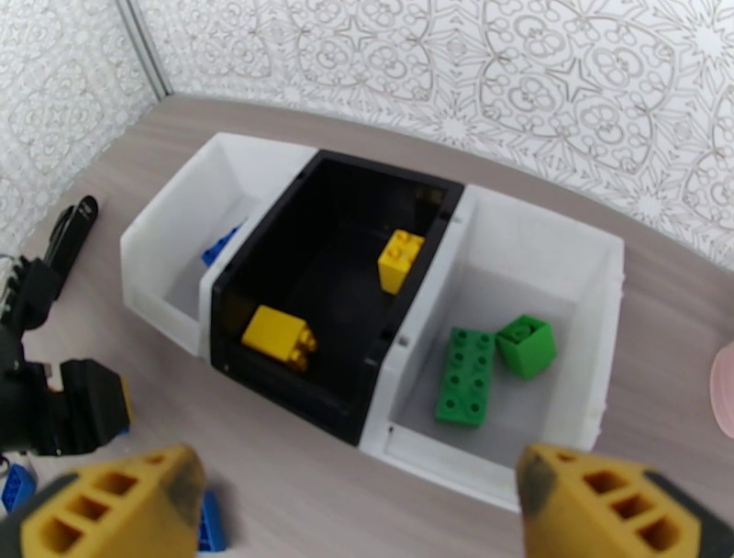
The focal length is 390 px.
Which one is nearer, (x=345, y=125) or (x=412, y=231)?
(x=412, y=231)

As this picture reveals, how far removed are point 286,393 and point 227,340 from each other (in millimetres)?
54

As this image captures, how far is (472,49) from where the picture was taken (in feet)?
1.028

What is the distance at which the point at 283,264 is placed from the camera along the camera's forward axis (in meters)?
0.286

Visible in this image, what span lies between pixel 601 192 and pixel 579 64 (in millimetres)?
149

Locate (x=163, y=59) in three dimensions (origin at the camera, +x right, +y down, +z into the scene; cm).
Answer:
(-38.9, -43.2, 56.5)

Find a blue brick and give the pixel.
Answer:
(217, 246)

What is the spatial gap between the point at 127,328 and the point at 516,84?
1.484ft

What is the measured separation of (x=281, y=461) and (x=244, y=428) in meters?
0.038

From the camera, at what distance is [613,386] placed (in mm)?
235

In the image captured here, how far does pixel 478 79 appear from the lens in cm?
33.9

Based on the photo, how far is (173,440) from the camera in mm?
256

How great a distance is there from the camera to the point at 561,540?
0.202 feet

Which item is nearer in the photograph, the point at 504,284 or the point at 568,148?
the point at 504,284

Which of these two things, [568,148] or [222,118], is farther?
[222,118]

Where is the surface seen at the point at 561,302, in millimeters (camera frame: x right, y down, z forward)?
(158, 17, 275)

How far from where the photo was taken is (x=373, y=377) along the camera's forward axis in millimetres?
197

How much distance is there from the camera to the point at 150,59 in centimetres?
55.5
